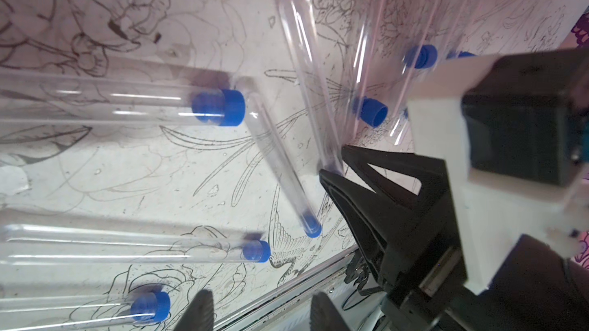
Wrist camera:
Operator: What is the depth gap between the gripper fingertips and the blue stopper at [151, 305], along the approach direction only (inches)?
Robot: 1.8 inches
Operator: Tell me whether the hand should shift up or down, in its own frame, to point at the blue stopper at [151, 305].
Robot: down
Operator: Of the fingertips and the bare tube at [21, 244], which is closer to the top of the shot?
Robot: the bare tube at [21, 244]
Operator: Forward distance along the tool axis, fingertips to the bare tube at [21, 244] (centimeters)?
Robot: 2.0 centimeters
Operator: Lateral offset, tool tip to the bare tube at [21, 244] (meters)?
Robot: 0.097 meters left
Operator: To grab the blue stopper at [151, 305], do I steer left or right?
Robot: left
